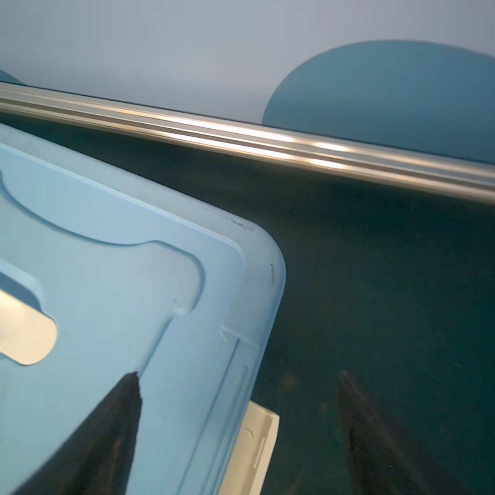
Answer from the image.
Q: Does the lid at (124, 274) sit sideways between the metal rail at (325, 153) and the image's left edge?
a: no
b: yes
A: b
Q: In a depth image where larger numbers mean farther from the camera, which would have the larger value, the lid at (124, 274) or the metal rail at (325, 153)?
a: the metal rail
b: the lid
A: a
Q: If the goal is to get the lid at (124, 274) nearer the photo's vertical midline, should I tap its left or right side?
a: right
b: left
A: b
Q: Of the statements the lid at (124, 274) is nearer or the metal rail at (325, 153) is nearer, regarding closeness to the lens, which one holds?
a: the metal rail is nearer
b: the lid is nearer
A: b
Q: If you counted objects on each side of the photo's vertical midline, which side's count, left or right, would leave out the metal rail at (325, 153)?
a: right
b: left
A: b
